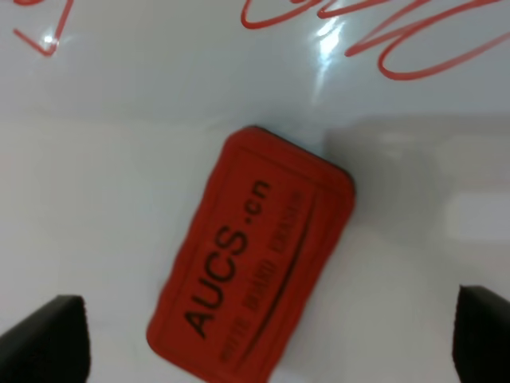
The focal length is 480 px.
**How much does the wrist need to advance for the fingertips to be even with the eraser at (275,209) in centimetres? Roughly is fine.**
About 9 cm

